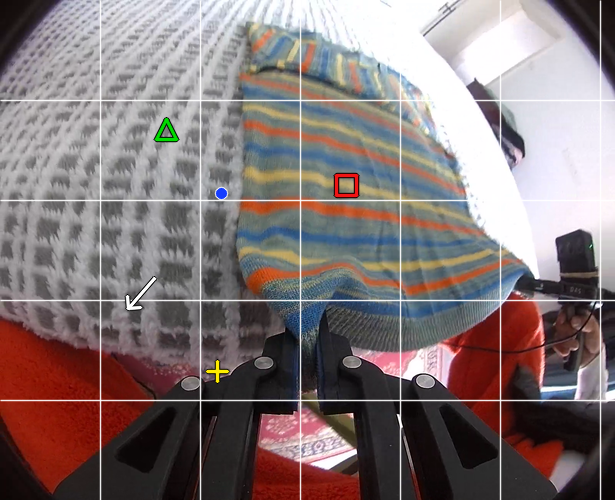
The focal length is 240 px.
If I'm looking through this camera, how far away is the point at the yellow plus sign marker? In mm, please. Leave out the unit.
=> 144
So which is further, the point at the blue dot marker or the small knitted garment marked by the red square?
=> small knitted garment marked by the red square
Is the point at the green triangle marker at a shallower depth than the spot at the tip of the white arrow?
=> nope
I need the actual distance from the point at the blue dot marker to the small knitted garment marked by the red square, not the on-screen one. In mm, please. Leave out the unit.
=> 111
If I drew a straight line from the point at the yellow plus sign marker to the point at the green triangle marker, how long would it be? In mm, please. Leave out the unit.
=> 204
